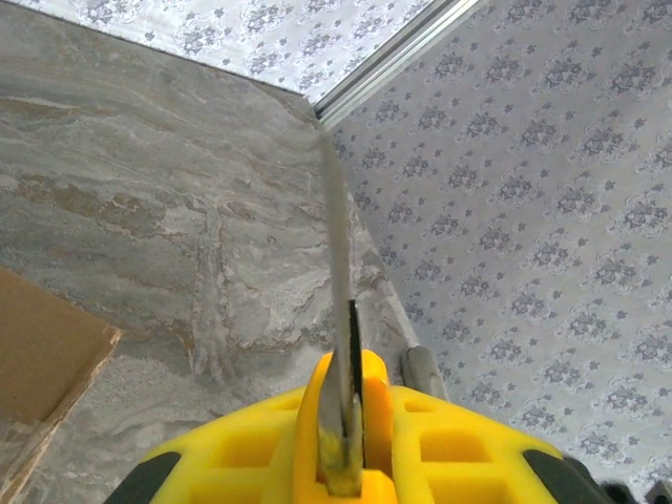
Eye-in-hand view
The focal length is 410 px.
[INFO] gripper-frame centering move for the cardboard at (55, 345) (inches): 4.2 to the left, then 0.9 down
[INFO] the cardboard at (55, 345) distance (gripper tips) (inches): 4.7
